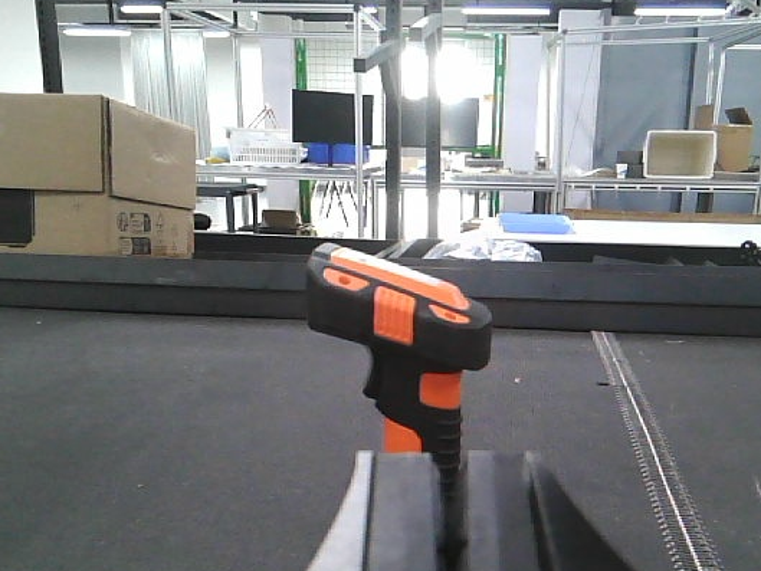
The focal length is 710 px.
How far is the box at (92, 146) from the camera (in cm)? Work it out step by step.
Actual span ≈ 12.6 cm
Edges: (87, 191), (98, 97)
Apparent span = √((98 − 87)² + (191 − 97)²) = 95 px
Distance from the camera = focal length × actual span ÷ apparent span = 710 × 12.6 ÷ 95 = 94.2 cm
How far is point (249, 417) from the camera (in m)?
0.62
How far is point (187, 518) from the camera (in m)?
0.46
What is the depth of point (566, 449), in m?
0.57
